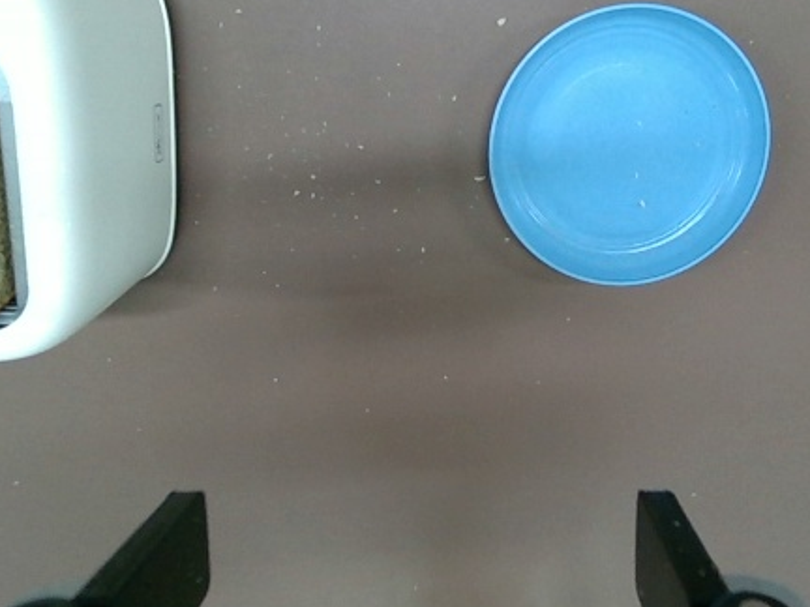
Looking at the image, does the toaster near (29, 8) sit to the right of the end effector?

no

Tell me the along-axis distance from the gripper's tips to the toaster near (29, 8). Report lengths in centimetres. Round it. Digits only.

18

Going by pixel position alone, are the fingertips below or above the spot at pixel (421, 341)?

below

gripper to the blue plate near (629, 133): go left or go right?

right

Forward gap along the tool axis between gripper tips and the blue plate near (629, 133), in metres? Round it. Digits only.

0.37

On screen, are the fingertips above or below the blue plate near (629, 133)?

below

